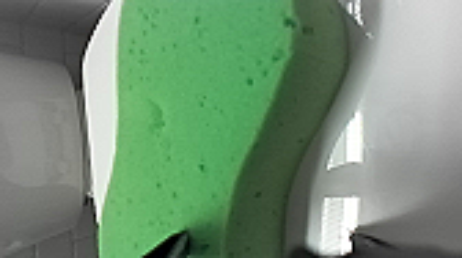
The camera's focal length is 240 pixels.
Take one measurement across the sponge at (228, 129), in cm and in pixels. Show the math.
Physical size ≈ 11.4 cm
Edges: (119, 129), (317, 129)
Size in the image = 317 - 119 = 198 px
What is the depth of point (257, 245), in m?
0.123
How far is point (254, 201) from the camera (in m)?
0.112
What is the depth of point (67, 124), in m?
0.409
